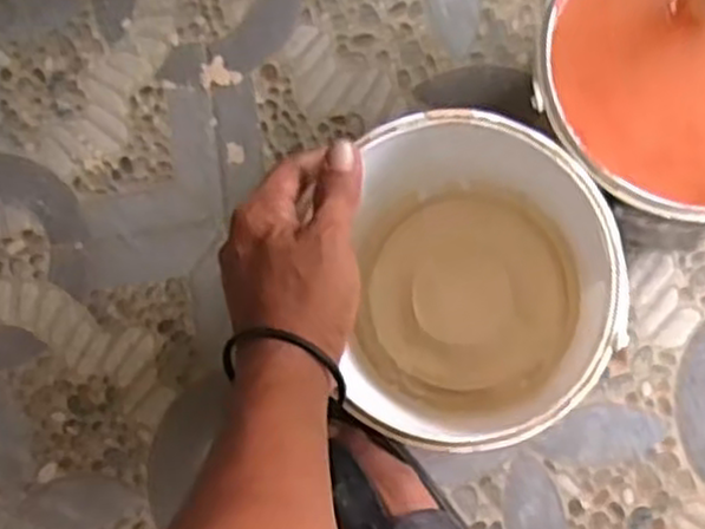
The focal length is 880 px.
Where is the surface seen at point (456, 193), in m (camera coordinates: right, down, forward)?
(0.078, -0.054, 0.655)

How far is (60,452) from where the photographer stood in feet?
2.26

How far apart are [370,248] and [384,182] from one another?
0.05m

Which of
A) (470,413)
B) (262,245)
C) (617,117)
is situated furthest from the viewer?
(470,413)

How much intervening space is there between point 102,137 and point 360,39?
0.22 m

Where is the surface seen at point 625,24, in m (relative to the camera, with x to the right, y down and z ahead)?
(0.158, -0.139, 0.502)

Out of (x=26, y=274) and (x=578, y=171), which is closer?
(x=578, y=171)

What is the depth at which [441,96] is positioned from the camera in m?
0.67

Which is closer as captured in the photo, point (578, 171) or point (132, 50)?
point (578, 171)

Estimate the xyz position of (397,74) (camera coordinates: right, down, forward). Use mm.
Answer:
(35, -147, 680)

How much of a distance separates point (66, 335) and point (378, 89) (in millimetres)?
313

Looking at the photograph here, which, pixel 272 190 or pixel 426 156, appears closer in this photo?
pixel 272 190

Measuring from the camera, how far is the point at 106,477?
68.5 cm

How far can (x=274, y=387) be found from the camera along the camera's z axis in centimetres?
39.2

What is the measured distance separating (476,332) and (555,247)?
8.5 cm

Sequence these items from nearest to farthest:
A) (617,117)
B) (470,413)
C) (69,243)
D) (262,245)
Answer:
(262,245), (617,117), (470,413), (69,243)

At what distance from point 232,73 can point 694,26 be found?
0.36m

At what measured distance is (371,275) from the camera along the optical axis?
2.155ft

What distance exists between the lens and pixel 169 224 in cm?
69.5

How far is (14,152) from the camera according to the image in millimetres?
722

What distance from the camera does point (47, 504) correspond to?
0.69m

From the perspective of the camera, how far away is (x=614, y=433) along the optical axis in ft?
2.06

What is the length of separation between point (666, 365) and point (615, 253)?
198mm
